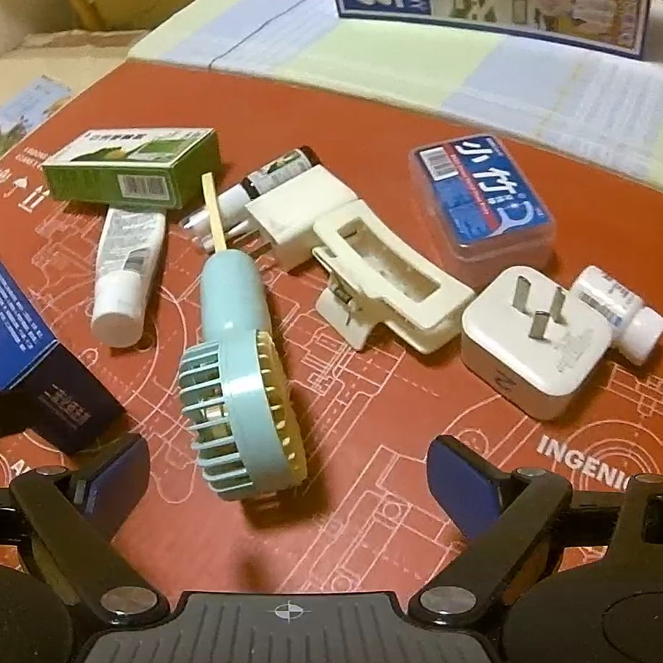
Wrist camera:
[request] Which way should the white plug be pushed to move it toward the nearest side edge of the photo, right or left? Return JSON.
[reply] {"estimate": "right"}
[request] Seen from the reverse side of a transparent slide of this photo, which side of the white tube is the teal hand fan on: left or right? Return JSON.
[reply] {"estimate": "left"}
[request] To pan the camera from the teal hand fan toward the small white bottle @ <621, 309>, which way should it not turn, left or right? Return JSON.
[reply] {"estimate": "left"}
[request] Counting sideways only, which of the white clip or the white tube sits farther from the right side of the frame? Return JSON.
[reply] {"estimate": "the white tube"}
[request] To make the white plug bump the white clip by a sideways shove, should the shove go leftward or rightward, as the camera sees it? Return JSON.
[reply] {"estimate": "leftward"}
[request] Taking x to grow rightward, would the offset dx = x_object - x_centre for the small white bottle @ <621, 309> be negative or positive? Return JSON.
[reply] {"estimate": "positive"}
